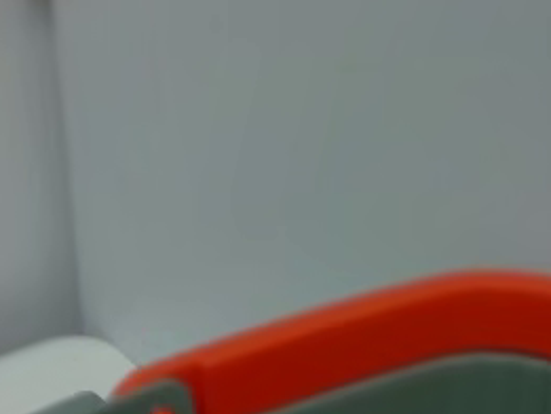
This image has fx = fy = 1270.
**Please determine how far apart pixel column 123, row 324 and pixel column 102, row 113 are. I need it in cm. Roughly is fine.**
Approx. 12 centimeters

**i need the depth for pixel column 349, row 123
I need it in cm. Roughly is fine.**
Approx. 47 centimeters

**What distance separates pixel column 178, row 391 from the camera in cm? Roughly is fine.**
Approx. 33 centimeters

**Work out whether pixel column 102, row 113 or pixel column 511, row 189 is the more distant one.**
Pixel column 102, row 113

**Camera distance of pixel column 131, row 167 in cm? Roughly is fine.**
Approx. 61 centimeters

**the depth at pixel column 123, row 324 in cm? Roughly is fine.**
Approx. 67 centimeters

